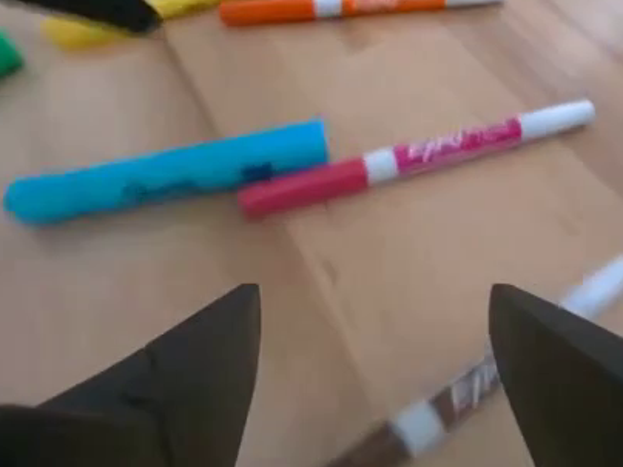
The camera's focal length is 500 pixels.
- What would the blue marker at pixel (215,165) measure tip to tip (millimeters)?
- Approximately 116 mm.
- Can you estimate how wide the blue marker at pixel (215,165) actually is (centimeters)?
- Something like 1.7 cm.
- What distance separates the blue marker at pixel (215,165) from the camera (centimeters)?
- It's roughly 17.9 cm from the lens.
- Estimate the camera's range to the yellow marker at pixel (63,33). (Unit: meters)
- The depth is 0.244 m.
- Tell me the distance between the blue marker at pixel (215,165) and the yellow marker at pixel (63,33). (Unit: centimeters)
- My estimate is 13.2 cm.
